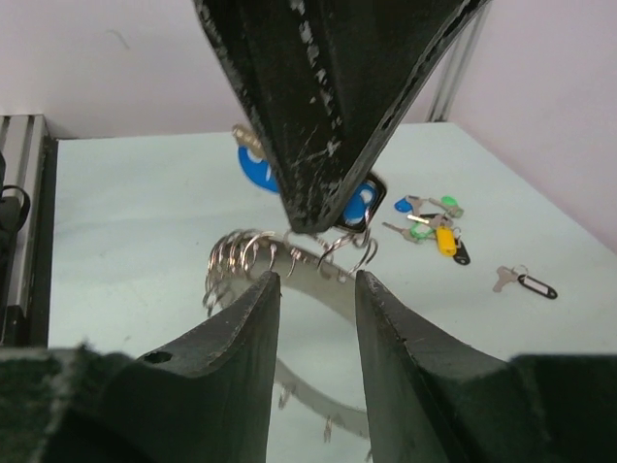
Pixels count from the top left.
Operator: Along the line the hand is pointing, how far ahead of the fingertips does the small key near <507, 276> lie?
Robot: Approximately 0.204 m.
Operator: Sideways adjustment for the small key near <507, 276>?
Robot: About 0.236 m to the right.
